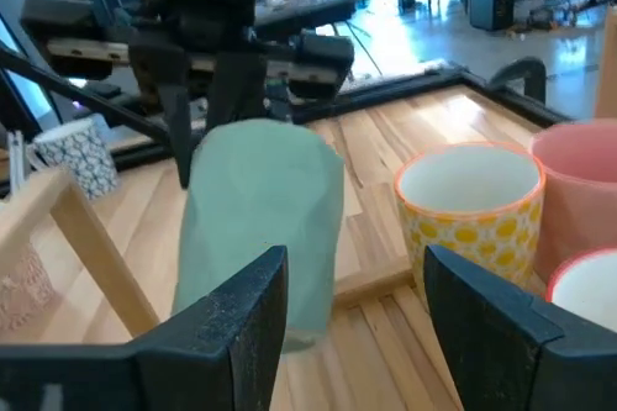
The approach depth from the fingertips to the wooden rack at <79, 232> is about 0.12 metres.
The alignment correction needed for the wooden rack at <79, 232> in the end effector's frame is 0.16 metres to the left and 0.05 metres down.
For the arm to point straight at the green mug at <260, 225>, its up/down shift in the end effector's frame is 0.02 metres down.
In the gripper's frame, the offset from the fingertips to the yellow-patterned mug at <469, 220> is 0.07 metres to the right, 0.03 metres down and 0.09 metres forward.
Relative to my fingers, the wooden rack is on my left.
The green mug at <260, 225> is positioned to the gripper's left.
